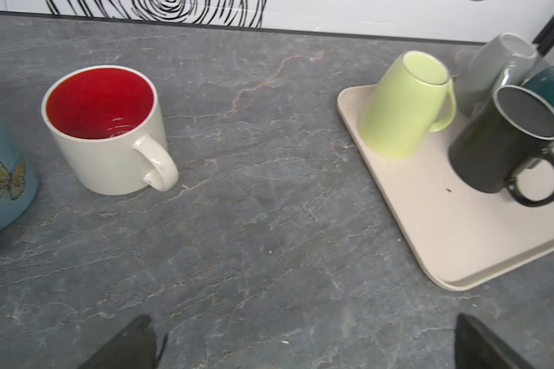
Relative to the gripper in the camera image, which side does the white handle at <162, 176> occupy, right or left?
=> Left.
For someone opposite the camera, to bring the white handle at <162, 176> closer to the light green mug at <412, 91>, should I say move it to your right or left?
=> Left.
